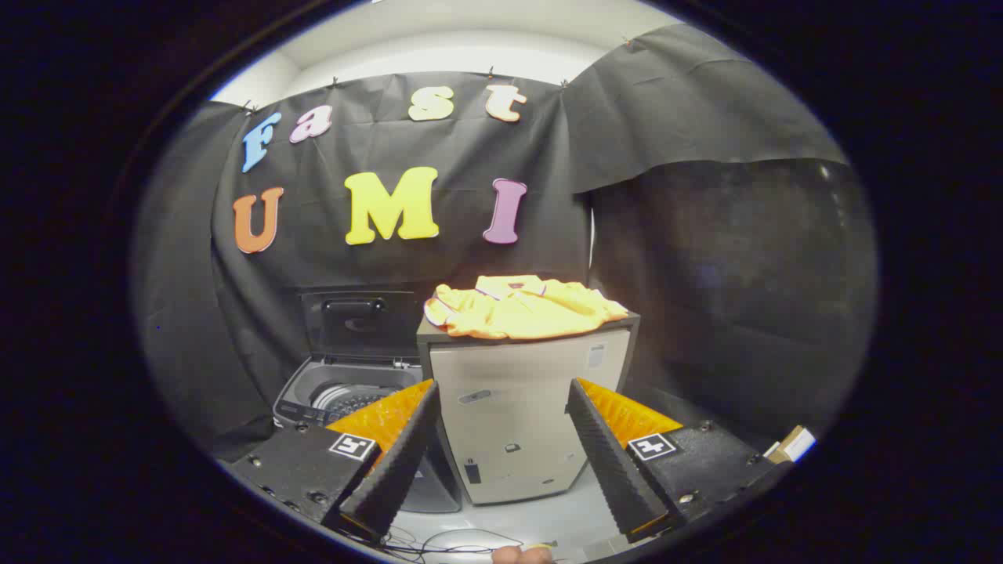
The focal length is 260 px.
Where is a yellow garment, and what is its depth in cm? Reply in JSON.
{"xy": [522, 307], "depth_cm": 48.4}
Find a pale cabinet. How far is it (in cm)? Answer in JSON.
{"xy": [529, 415], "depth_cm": 42.2}
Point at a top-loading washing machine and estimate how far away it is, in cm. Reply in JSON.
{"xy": [345, 392], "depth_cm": 61.2}
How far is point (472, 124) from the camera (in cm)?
83.6
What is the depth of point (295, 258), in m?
0.777
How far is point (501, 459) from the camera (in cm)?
45.5
